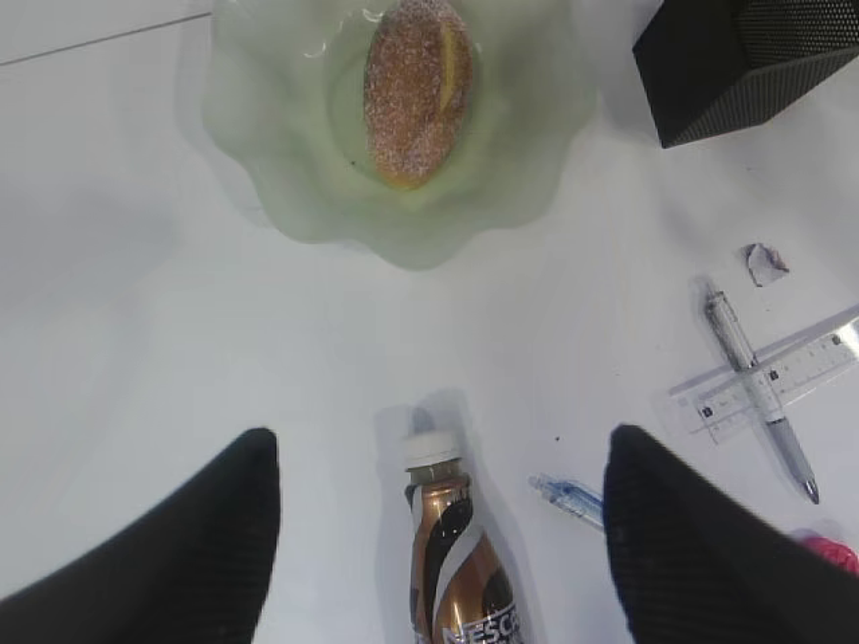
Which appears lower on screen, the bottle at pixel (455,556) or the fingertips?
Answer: the bottle at pixel (455,556)
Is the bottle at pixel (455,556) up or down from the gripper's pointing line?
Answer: down
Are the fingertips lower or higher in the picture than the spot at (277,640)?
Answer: higher
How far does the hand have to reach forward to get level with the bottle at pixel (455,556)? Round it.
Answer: 0.17 meters
